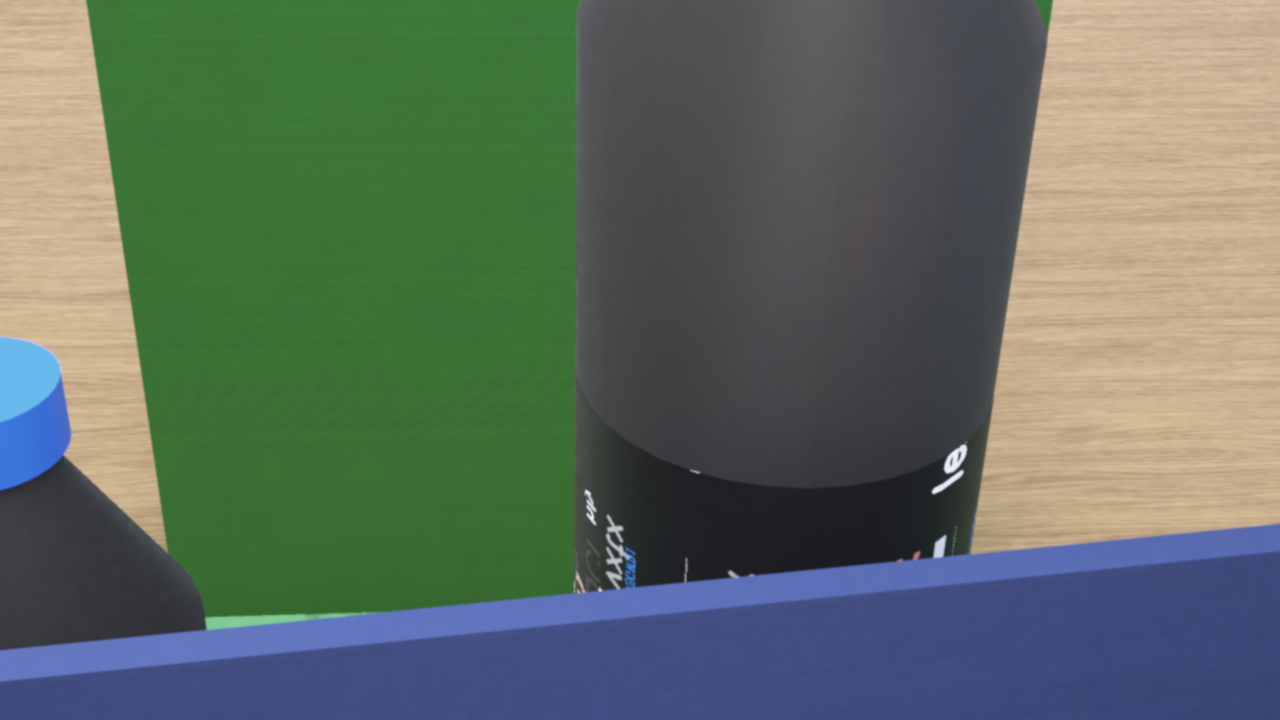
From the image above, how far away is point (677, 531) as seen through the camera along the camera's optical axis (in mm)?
350

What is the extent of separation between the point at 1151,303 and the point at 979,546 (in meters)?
0.60

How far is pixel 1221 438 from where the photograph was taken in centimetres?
202.4

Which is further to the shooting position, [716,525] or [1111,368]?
[1111,368]

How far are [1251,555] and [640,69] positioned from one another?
0.13 m

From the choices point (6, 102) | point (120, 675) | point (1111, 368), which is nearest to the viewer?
point (120, 675)

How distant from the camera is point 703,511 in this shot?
0.34 meters

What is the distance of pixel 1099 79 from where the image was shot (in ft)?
9.57

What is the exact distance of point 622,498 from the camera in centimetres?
35.8

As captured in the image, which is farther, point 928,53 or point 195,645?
point 928,53

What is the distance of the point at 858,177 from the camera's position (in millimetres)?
303

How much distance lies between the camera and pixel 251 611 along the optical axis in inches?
66.48

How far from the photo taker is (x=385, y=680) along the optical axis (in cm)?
27.8

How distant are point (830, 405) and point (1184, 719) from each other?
0.276ft

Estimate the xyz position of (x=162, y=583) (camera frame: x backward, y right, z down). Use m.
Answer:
(-0.330, -0.089, 0.041)

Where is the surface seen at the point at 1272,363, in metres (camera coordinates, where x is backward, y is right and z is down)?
(-2.166, 0.772, 0.004)

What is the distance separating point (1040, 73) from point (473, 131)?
3.770 ft

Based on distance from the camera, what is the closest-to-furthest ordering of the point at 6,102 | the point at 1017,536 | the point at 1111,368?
the point at 1017,536
the point at 1111,368
the point at 6,102

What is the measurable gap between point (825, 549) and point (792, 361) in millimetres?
44

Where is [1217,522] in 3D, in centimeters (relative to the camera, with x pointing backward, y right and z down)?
(-188.7, 61.4, 17.3)

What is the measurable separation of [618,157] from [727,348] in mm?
40

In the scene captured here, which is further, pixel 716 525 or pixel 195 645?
pixel 716 525

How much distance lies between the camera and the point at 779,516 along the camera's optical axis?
341 millimetres
